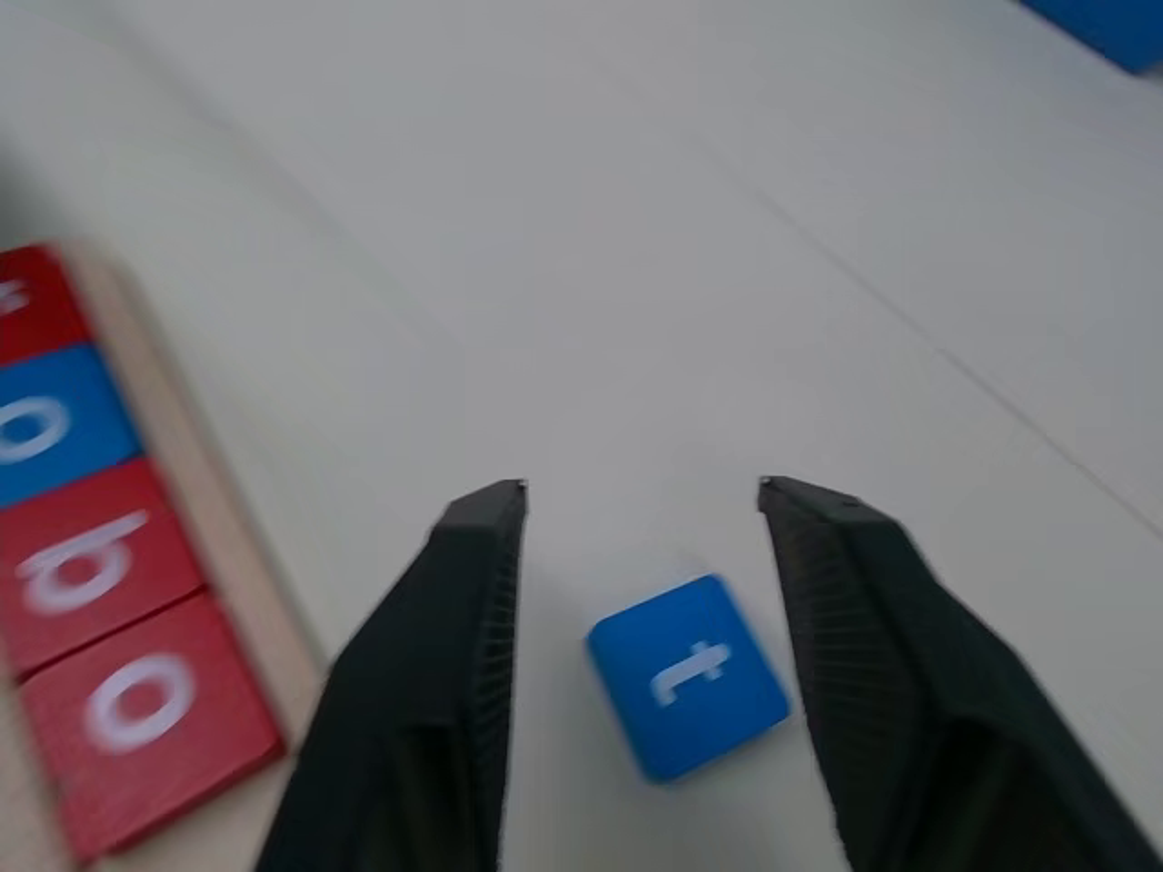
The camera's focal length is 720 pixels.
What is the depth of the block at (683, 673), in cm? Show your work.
Real span ≈ 2.8 cm
Edge pixels: (648, 601), (723, 752)
Apparent span = √((723 − 648)² + (752 − 601)²) = 169 px
Distance from the camera = focal length × real span / apparent span = 720 × 2.8 / 169 = 11.9 cm
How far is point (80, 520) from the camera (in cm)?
11.8
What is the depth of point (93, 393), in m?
0.134
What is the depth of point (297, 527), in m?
0.138
